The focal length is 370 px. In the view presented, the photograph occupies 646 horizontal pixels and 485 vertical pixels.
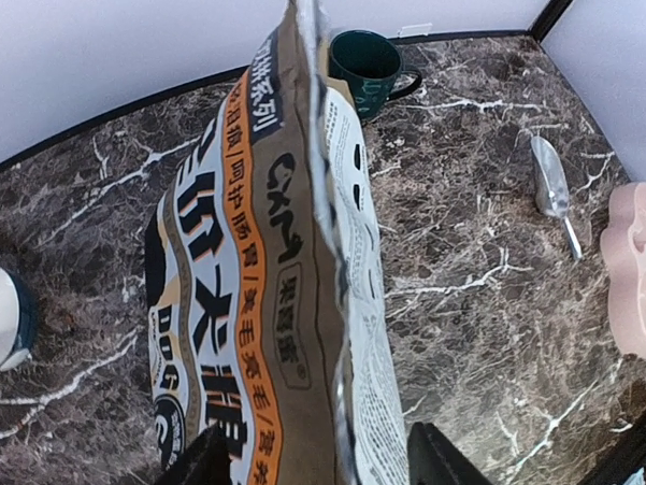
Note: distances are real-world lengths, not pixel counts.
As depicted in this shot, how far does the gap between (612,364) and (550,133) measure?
37.6 cm

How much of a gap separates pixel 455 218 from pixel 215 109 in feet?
1.090

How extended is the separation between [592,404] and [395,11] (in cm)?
65.0

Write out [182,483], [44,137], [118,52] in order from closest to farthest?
[182,483] < [118,52] < [44,137]

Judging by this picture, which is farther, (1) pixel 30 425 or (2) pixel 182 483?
(1) pixel 30 425

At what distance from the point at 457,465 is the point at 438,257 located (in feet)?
1.202

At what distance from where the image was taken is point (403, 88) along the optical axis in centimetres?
45.2

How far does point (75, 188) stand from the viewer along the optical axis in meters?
0.382

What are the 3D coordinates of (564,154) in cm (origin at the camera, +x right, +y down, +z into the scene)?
(40.0, -14.6, 50.9)

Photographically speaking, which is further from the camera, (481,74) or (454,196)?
(481,74)

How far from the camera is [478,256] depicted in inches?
16.74

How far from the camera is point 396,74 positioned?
0.389 m

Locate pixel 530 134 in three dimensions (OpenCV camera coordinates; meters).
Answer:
(0.330, -0.171, 0.508)

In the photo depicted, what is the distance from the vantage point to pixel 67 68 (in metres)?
0.338

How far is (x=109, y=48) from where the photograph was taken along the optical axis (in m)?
0.350

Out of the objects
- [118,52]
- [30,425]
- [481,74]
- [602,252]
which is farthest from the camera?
[481,74]

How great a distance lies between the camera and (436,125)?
48.0 cm

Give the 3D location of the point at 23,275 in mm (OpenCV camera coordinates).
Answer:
(-359, 39, 339)

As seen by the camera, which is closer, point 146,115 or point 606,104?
point 146,115

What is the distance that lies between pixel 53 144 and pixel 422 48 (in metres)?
0.574

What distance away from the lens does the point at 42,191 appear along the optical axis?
1.227 ft

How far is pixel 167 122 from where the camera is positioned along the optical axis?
426mm

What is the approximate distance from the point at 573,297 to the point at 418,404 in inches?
10.74
